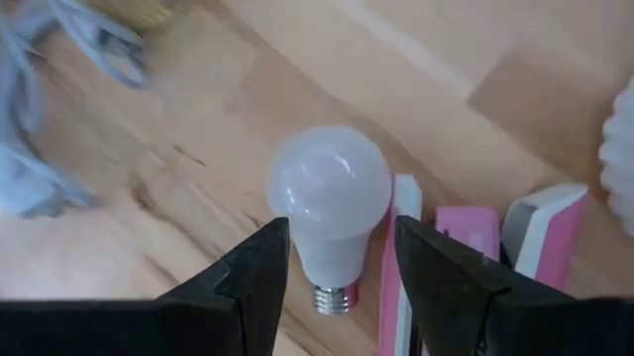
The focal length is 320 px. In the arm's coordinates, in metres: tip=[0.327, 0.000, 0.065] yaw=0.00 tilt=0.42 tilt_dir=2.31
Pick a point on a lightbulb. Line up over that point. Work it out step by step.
Lightbulb: at (331, 178)
Spot straight below the gripper: (358, 221)
Gap right in the image ≈ -0.011 m
Gap up in the image ≈ 0.017 m
Image right, in the arm's axes = (cos(yaw), sin(yaw)) = (cos(0.00), sin(0.00)) = (1.000, 0.000)
Image up, in the arm's axes = (-sin(yaw), cos(yaw)) = (0.000, 1.000)
Move = gap right * image right + gap up * image up = -0.011 * (1.000, 0.000) + 0.017 * (0.000, 1.000) = (-0.011, 0.017) m
New position = tip + move = (0.327, 0.000) + (-0.011, 0.017) = (0.316, 0.017) m
Length of the move = sqrt((-0.011)^2 + 0.017^2) = 0.02025 m
Lined up before the move (within 0.02 m)? 0.02025 >= 0.02, so no
